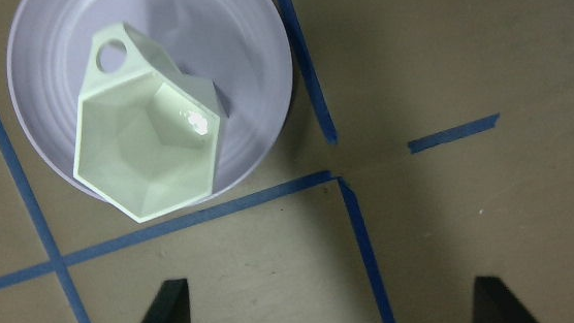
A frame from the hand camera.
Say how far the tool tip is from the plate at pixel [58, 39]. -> 11.3 in
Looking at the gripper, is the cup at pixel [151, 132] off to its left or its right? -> Left
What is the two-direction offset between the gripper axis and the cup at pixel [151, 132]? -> 4.6 in left / 0.9 in up
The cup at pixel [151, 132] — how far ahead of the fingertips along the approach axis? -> 7.4 in
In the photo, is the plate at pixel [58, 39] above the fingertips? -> Yes
